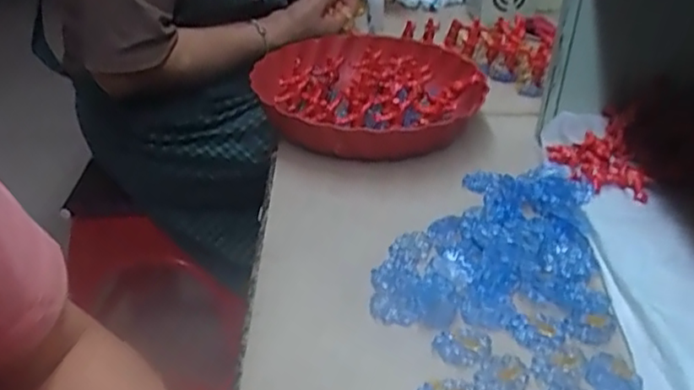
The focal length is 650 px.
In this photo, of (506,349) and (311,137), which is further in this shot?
(311,137)

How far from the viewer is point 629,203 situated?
21.70 inches

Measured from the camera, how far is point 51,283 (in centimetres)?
33.1

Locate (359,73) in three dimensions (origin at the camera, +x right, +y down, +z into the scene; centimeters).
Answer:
(1.4, -14.0, 74.6)

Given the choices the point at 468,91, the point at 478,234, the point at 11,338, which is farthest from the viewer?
the point at 468,91

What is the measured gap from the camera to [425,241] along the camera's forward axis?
524 millimetres

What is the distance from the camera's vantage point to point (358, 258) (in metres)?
0.573

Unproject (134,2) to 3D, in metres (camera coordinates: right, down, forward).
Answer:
(-0.229, -0.207, 0.701)

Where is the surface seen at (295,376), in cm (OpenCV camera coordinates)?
(-5.2, 18.6, 66.5)

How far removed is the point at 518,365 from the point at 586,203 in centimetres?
20.0

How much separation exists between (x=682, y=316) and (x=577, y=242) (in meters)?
0.096

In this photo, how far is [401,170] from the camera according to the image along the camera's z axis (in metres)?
0.640

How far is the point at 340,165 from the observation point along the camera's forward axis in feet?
2.073

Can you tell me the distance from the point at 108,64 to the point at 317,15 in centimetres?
29.6

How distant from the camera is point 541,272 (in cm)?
48.9

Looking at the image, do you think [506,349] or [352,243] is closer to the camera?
[506,349]

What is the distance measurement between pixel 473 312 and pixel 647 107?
321mm

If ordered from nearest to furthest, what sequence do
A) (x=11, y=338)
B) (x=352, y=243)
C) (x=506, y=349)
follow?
(x=11, y=338)
(x=506, y=349)
(x=352, y=243)

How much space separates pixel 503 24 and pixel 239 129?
40.6cm

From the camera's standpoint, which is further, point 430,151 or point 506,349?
point 430,151

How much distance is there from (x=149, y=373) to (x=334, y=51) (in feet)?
1.588

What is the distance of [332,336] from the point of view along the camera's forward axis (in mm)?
620

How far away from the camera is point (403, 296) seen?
1.548ft
